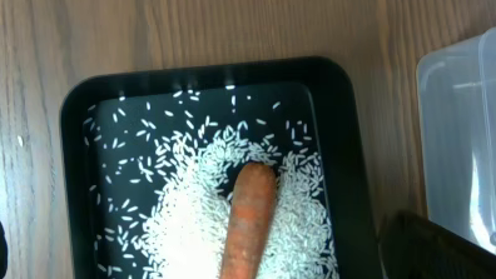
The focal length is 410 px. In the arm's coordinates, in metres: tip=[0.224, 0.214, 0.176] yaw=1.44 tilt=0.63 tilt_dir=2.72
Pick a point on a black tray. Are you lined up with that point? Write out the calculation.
Black tray: pixel (308, 83)
Where the gripper would land if lowered straight down: (133, 179)
Gap right in the image ≈ 0.124 m
Gap up in the image ≈ 0.069 m
Image right, in the arm's axes = (cos(yaw), sin(yaw)) = (cos(1.44), sin(1.44)) = (0.130, 0.991)
Image up, in the arm's axes = (-sin(yaw), cos(yaw)) = (-0.991, 0.130)
Move = gap right × image right + gap up × image up = 0.124 × (0.130, 0.991) + 0.069 × (-0.991, 0.130) = (-0.052, 0.132) m
Goal = tip + move = (0.224, 0.214) + (-0.052, 0.132) = (0.172, 0.346) m
Length of the move = √((-0.052)² + 0.132²) = 0.142 m
Lined up (within 0.02 m)? 0.142 ≥ 0.02, so no
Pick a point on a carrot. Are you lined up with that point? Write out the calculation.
Carrot: pixel (256, 183)
Where the gripper would land if lowered straight down: (133, 179)
Gap right in the image ≈ 0.077 m
Gap up in the image ≈ -0.002 m
Image right, in the arm's axes = (cos(yaw), sin(yaw)) = (cos(1.44), sin(1.44)) = (0.130, 0.991)
Image up, in the arm's axes = (-sin(yaw), cos(yaw)) = (-0.991, 0.130)
Move = gap right × image right + gap up × image up = 0.077 × (0.130, 0.991) + (-0.002) × (-0.991, 0.130) = (0.012, 0.076) m
Goal = tip + move = (0.224, 0.214) + (0.012, 0.076) = (0.236, 0.290) m
Length of the move = √(0.012² + 0.076²) = 0.077 m
Lined up (within 0.02 m)? 0.077 ≥ 0.02, so no
